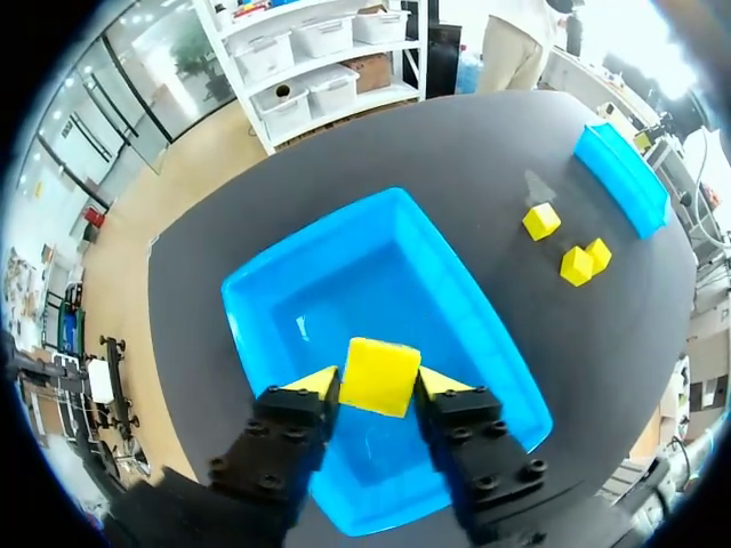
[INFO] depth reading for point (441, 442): 6.5 cm
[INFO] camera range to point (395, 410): 10.2 cm
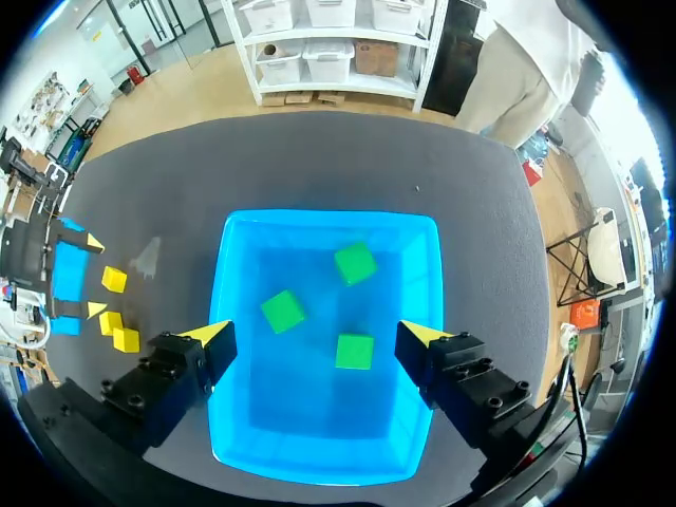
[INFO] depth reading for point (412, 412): 14.0 cm
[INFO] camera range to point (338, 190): 25.1 cm
